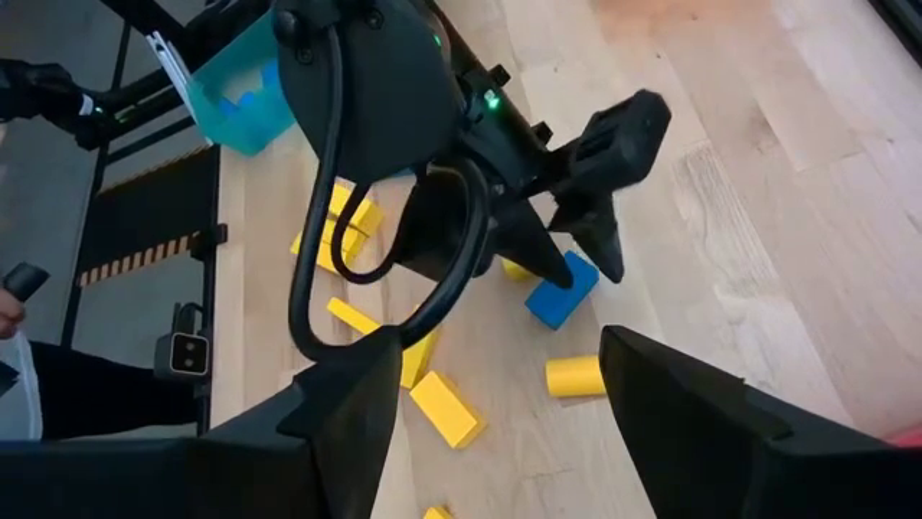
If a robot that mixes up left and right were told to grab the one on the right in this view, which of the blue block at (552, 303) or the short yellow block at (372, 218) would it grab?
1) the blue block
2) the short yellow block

2

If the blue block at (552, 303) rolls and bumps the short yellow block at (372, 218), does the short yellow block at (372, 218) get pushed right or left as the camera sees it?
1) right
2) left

2

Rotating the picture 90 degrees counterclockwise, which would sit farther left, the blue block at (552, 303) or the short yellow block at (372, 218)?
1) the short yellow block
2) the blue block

1

